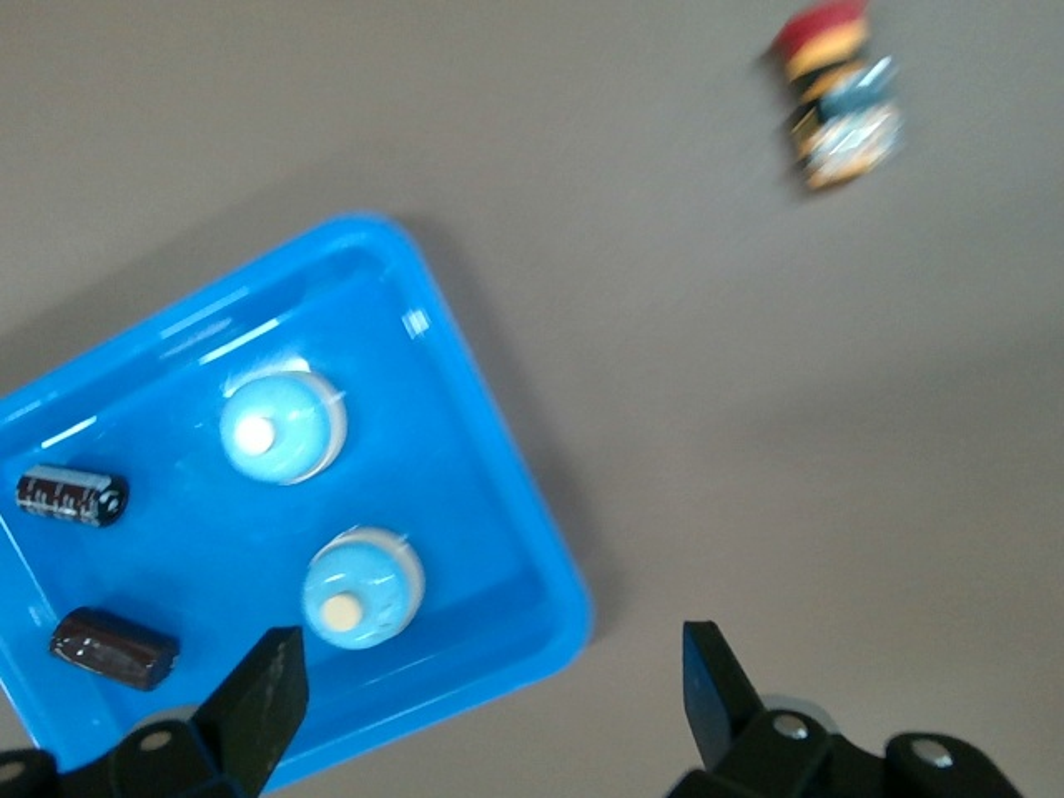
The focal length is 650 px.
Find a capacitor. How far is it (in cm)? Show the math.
Pixel: (72, 496)
Edge pixels: (67, 518), (75, 471)
Span in pixels = sqrt((75 - 67)^2 + (518 - 471)^2) = 48 px
Physical span: about 2.6 cm
Depth = focal length * physical span / span in pixels = 650 * 2.6 / 48 = 35.2 cm
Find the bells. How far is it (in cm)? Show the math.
Pixel: (283, 428)
Edge pixels: (220, 427), (346, 427)
Span in pixels = 346 - 220 = 126 px
Physical span: about 6.4 cm
Depth = focal length * physical span / span in pixels = 650 * 6.4 / 126 = 33.0 cm
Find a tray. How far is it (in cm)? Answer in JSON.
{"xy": [534, 501], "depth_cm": 32.9}
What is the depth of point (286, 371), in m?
0.351
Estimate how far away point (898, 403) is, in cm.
34.0
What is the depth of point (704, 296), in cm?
34.2
